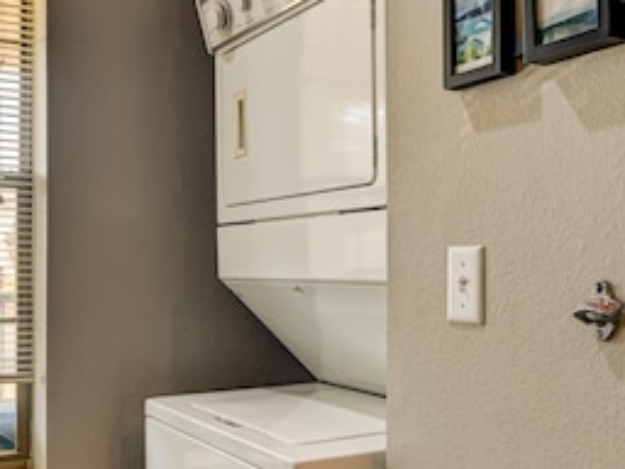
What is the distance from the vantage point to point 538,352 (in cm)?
117

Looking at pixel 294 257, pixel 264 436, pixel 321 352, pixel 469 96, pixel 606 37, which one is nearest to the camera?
pixel 606 37

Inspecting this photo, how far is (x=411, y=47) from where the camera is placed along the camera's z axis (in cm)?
141

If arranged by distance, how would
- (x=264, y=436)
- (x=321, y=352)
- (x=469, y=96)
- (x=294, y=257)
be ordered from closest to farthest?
(x=469, y=96)
(x=264, y=436)
(x=294, y=257)
(x=321, y=352)

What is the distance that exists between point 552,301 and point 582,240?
0.32 ft

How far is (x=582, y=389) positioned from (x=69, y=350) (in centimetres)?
148

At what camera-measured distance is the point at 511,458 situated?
47.4 inches

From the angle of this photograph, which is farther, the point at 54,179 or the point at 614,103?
the point at 54,179

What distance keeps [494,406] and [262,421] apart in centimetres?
64

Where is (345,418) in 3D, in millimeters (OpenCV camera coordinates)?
(70, 418, 1778)

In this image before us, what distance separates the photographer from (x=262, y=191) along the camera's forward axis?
1.99 meters

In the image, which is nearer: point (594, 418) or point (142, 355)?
point (594, 418)

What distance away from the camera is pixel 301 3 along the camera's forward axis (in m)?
1.80

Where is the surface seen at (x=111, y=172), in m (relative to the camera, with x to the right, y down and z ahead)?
(-0.58, -0.18, 2.24)

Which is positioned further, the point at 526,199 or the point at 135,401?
the point at 135,401

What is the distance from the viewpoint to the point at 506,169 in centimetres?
123

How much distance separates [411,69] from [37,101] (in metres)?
1.24

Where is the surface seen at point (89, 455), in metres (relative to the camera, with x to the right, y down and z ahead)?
(-0.64, 0.63, 2.17)

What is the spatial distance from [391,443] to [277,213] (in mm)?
689

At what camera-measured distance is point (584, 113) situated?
1.12 m

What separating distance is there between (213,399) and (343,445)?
23.0 inches

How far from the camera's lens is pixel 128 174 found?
2274 mm

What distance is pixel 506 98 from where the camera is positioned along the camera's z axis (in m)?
1.23
